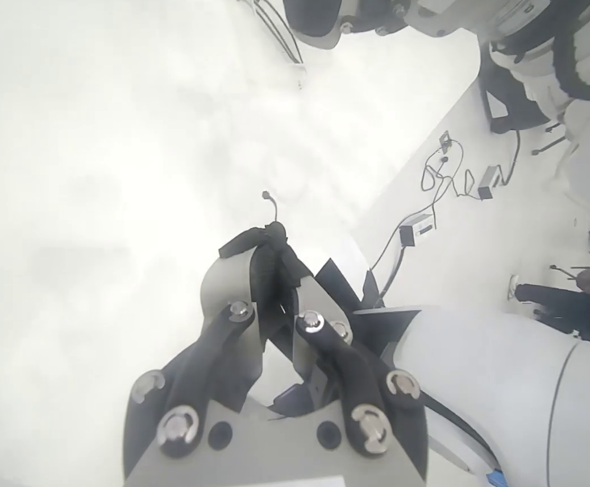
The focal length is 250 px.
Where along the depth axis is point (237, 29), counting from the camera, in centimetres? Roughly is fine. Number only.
29
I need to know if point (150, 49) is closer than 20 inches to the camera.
Yes.
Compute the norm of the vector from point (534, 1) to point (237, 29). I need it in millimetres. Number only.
262
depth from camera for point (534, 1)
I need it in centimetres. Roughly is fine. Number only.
14
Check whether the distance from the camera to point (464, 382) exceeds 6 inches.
Yes.
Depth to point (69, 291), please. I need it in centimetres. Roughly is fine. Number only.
21
